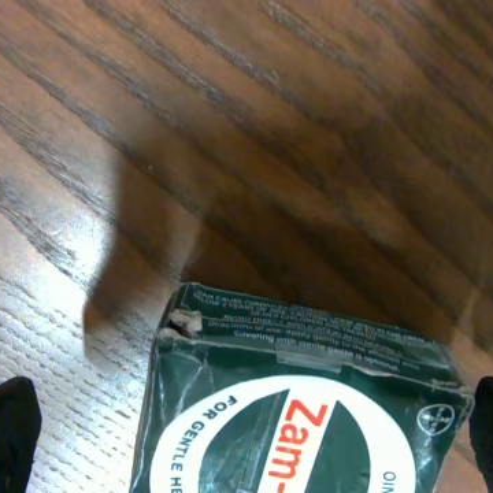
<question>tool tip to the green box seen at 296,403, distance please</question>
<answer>14 mm.</answer>
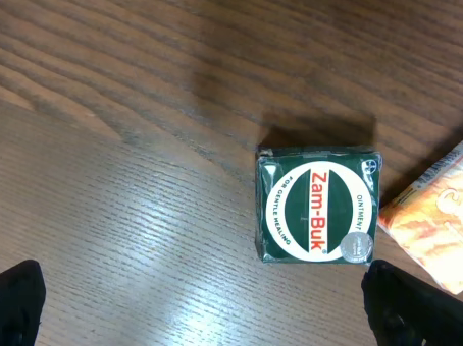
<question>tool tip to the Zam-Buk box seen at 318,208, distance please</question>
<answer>101 mm.</answer>
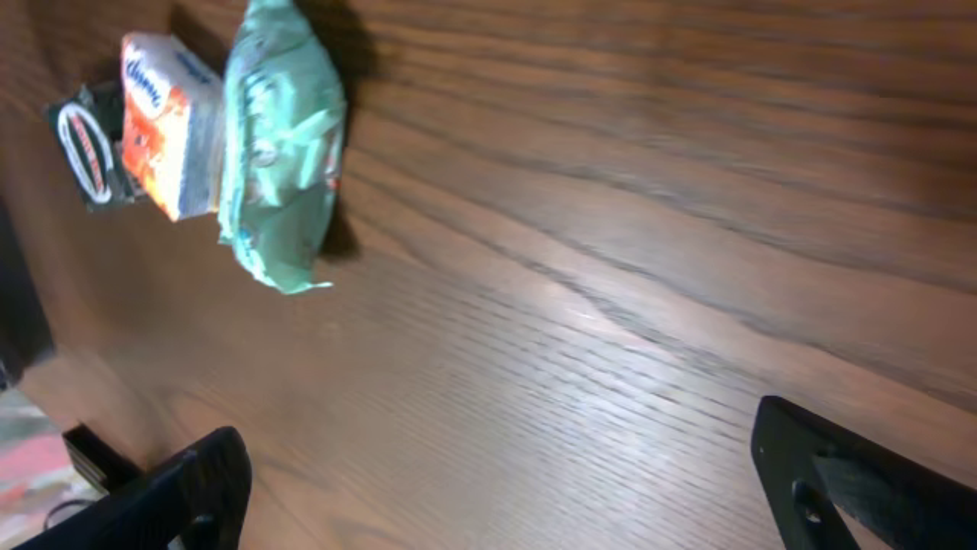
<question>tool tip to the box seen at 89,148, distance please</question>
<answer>309 mm.</answer>
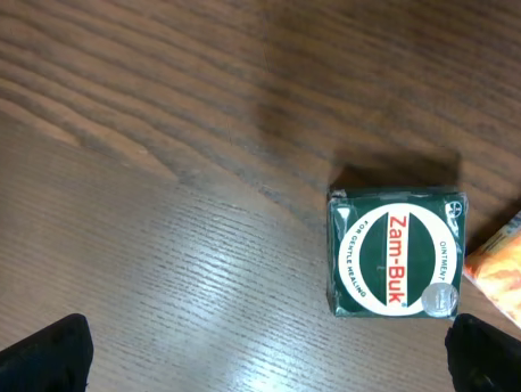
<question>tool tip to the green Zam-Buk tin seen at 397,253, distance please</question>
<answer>101 mm.</answer>
